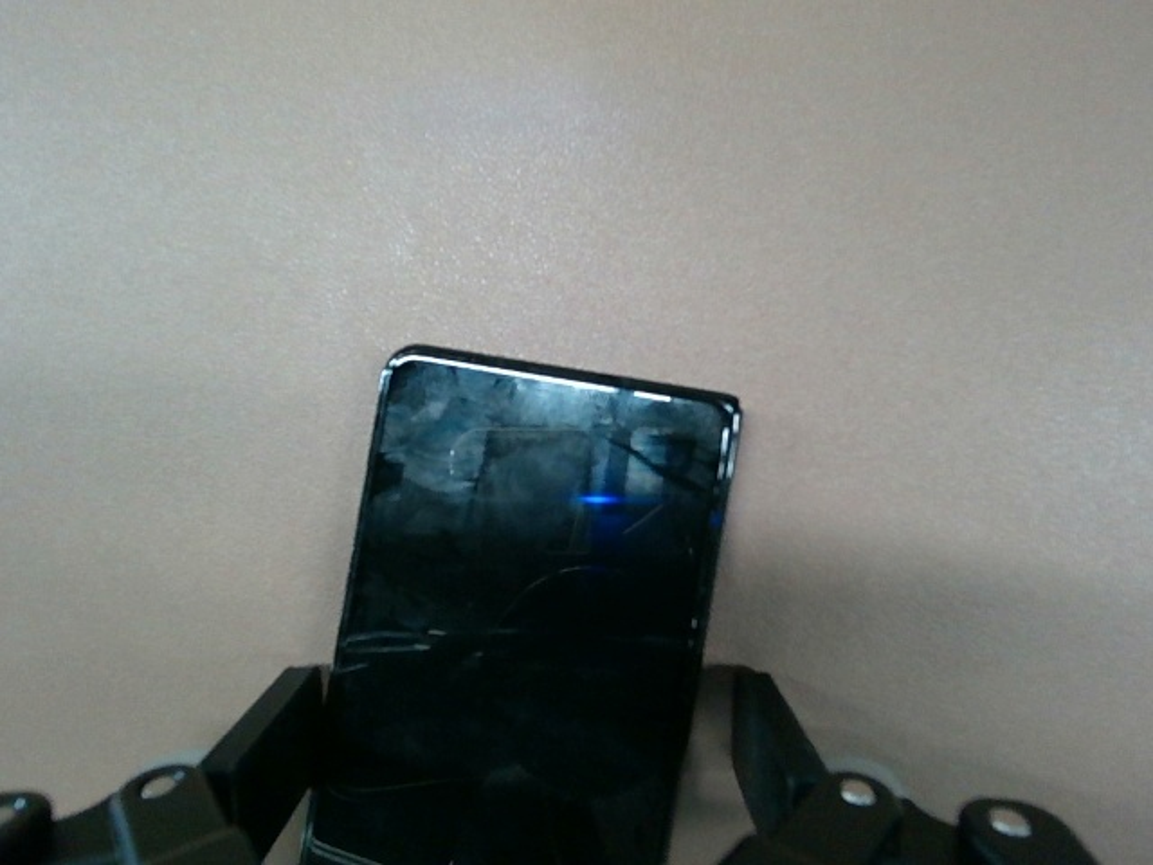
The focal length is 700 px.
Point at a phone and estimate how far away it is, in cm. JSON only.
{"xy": [523, 638], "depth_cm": 13.8}
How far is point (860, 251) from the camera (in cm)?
14.5
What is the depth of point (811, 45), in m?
0.146
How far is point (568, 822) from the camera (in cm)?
13.7
